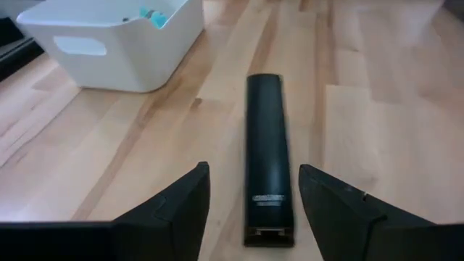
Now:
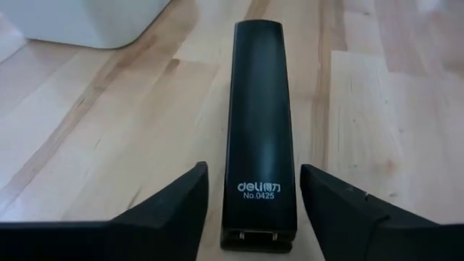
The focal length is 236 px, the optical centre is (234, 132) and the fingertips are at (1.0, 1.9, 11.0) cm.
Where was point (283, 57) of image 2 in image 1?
[282, 100]
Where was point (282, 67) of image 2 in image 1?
[282, 109]
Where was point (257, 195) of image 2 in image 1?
[268, 203]
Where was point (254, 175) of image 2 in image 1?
[265, 189]
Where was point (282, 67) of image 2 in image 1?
[282, 110]
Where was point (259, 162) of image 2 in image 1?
[268, 179]
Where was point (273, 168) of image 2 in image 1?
[279, 184]
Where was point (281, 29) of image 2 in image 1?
[280, 78]
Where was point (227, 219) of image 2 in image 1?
[247, 220]
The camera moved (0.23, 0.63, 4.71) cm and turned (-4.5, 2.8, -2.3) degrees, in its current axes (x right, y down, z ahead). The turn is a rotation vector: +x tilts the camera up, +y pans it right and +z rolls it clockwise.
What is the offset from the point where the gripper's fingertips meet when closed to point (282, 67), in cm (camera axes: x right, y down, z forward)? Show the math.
In image 1: (282, 109)
Lens distortion: small
Without the rotation = (282, 109) rotated by (4.5, -2.8, 2.3) degrees = (272, 92)
Parallax in y = 92 - 67 = 25 px
Pixels from centre = 92 - 132 = -40 px
Depth = (focal length * move down - pixels from centre * move ahead) / parallax = (236 * 0.63 - (-40) * 4.71) / 25 = (148.68 - (-188.4)) / 25 = 337.08 / 25 = 13.5 cm
Right of the camera = (x - centre x) * depth / focal length = (282 - 234) * 13.5 / 236 = 2.7 cm
Down from the camera = (y - centre y) * depth / focal length = (67 - 132) * 13.5 / 236 = -3.7 cm
From the fingertips = (right, down, depth) - fingertips = (2.7, -3.7, 13.5) - (1.0, 1.9, 11.0) = (1.7, -5.6, 2.5) cm
Would the fingertips close on that exact spot? no
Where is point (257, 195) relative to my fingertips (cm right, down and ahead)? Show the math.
In image 1: (268, 203)
Lens distortion: small
Without the rotation = (268, 203) rotated by (4.5, -2.8, 2.3) degrees = (253, 184)
Parallax in y = 184 - 195 = -11 px
Pixels from centre = 184 - 132 = 52 px
Depth = (focal length * move down - pixels from centre * move ahead) / parallax = (236 * 0.63 - 52 * 4.71) / (-11) = (148.68 - 244.92) / (-11) = -96.24 / (-11) = 8.7 cm
Right of the camera = (x - centre x) * depth / focal length = (257 - 234) * 8.7 / 236 = 0.8 cm
Down from the camera = (y - centre y) * depth / focal length = (195 - 132) * 8.7 / 236 = 2.3 cm
From the fingertips = (right, down, depth) - fingertips = (0.8, 2.3, 8.7) - (1.0, 1.9, 11.0) = (-0.2, 0.4, -2.3) cm
Would the fingertips close on that exact spot? yes
